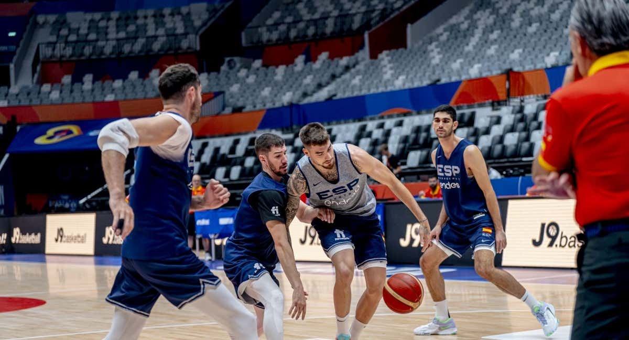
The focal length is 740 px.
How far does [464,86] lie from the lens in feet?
58.5

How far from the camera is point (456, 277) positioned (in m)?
10.8

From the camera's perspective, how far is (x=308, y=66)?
28062 mm

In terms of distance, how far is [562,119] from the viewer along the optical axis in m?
2.23

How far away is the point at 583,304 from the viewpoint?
2258 mm

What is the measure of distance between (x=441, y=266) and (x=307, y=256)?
2691 millimetres

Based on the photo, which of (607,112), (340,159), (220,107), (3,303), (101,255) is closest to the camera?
(607,112)

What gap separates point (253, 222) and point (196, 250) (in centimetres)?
1184

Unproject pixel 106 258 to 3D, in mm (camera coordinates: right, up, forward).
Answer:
(-4884, -2070, 17453)

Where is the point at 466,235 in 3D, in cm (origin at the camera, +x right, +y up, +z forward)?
(131, -56, 643)

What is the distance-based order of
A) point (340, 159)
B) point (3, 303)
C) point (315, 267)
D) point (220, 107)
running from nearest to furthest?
point (340, 159) → point (3, 303) → point (315, 267) → point (220, 107)

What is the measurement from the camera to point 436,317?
6.29 metres

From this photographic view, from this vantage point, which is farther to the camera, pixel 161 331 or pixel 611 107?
pixel 161 331

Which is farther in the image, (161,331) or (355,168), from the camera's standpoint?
(161,331)

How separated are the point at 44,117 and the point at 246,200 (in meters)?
24.3

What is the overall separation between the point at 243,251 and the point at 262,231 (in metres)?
0.19

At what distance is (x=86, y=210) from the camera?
22.0m

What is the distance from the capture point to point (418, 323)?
689 cm

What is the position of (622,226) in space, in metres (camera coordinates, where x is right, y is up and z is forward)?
(0.91, -0.17, 2.21)

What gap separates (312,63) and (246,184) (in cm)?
925

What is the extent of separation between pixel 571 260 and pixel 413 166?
7408mm

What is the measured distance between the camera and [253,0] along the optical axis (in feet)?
109
